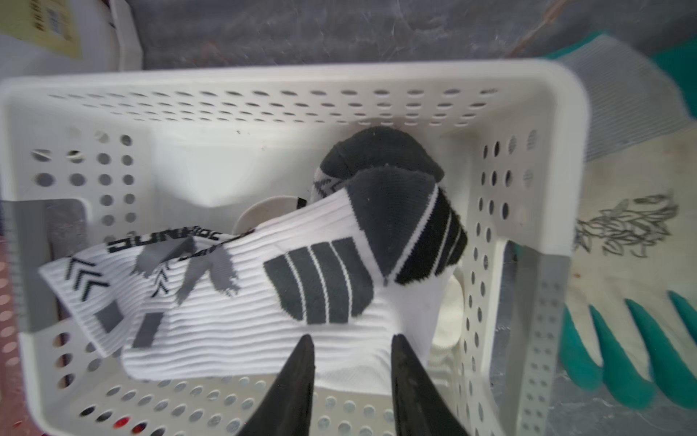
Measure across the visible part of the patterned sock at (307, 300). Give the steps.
Real span ~ 21.7 cm
Edge pixels: (122, 353), (459, 258)
Span in the image = sqrt((459 - 122)**2 + (353 - 258)**2) = 350 px
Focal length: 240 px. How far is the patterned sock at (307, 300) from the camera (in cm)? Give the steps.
Distance from the camera = focal length * real span / span in the image = 240 * 21.7 / 350 = 14.9 cm
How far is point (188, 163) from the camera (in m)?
0.21
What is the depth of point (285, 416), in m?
0.06
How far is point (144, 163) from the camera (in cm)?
20.7
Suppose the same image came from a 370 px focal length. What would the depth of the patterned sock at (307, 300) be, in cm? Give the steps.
Distance from the camera = focal length * real span / span in the image = 370 * 21.7 / 350 = 22.9 cm
